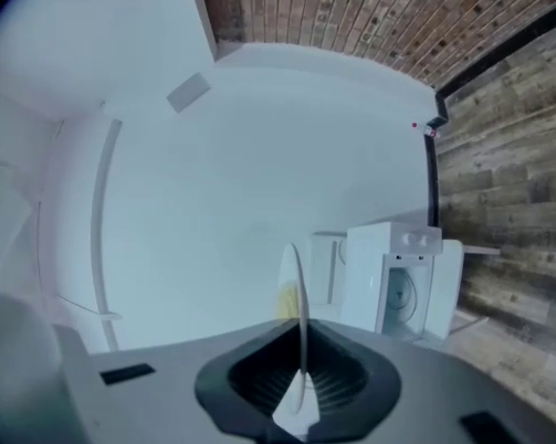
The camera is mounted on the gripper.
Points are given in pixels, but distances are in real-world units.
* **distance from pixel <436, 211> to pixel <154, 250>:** 152cm
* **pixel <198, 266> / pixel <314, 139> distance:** 79cm
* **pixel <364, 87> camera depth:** 62cm
